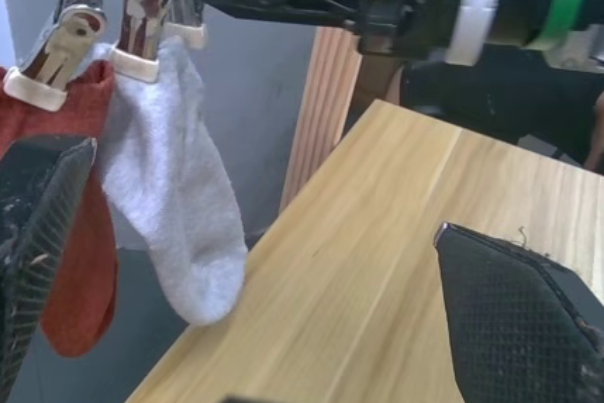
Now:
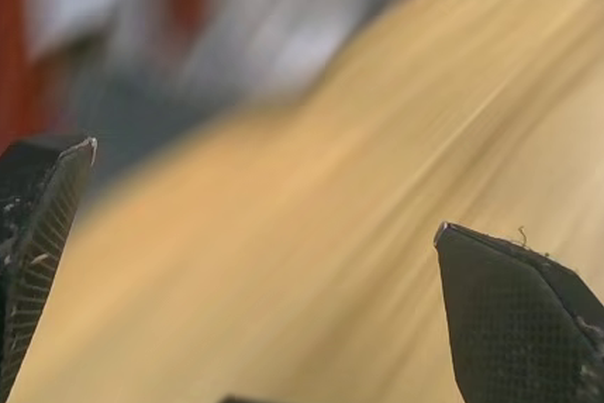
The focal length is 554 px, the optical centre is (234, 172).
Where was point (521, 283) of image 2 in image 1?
on the gripper
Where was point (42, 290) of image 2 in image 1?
on the gripper
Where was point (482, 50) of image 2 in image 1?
[401, 277]
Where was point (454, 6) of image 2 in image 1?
[369, 232]
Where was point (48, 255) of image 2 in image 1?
on the gripper
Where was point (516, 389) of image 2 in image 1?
on the gripper
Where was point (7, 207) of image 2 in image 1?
on the gripper
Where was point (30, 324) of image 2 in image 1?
on the gripper
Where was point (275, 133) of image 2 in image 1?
out of view
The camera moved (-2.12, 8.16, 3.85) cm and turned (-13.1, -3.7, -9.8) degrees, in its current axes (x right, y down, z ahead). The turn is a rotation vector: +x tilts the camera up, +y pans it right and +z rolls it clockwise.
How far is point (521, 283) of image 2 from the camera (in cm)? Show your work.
Same point in image 1: it moves with the camera, so can't triangulate
Estimated depth ~ 8.0 cm
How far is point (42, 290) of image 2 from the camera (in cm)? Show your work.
Same point in image 1: it moves with the camera, so can't triangulate
Estimated depth ~ 7.5 cm
